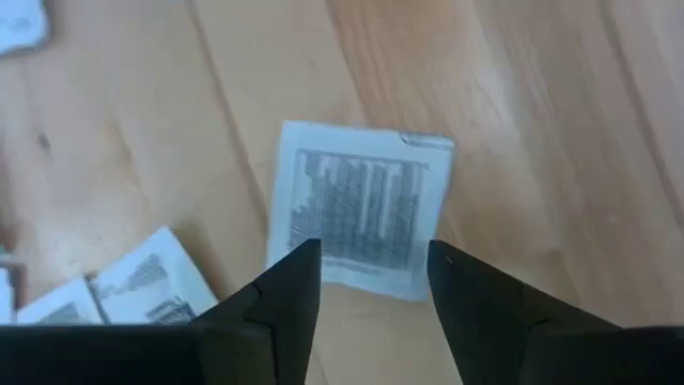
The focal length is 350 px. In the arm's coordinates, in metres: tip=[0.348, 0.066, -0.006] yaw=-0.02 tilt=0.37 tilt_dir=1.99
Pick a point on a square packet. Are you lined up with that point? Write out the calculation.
Square packet: at (358, 209)
Where the gripper would land: (381, 246)
Gap right in the picture ≈ -0.008 m
Gap up in the picture ≈ 0.012 m
Picture right, in the arm's axes = (cos(yaw), sin(yaw)) = (cos(-0.02), sin(-0.02)) = (1.000, -0.020)
Picture up, in the arm's axes = (-sin(yaw), cos(yaw)) = (0.020, 1.000)
Move = gap right × picture right + gap up × picture up = -0.008 × (1.000, -0.020) + 0.012 × (0.020, 1.000) = (-0.008, 0.012) m
Goal = tip + move = (0.348, 0.066) + (-0.008, 0.012) = (0.340, 0.078) m
Length of the move = √((-0.008)² + 0.012²) = 0.014 m
Lined up (within 0.02 m)? 0.014 < 0.02, so yes
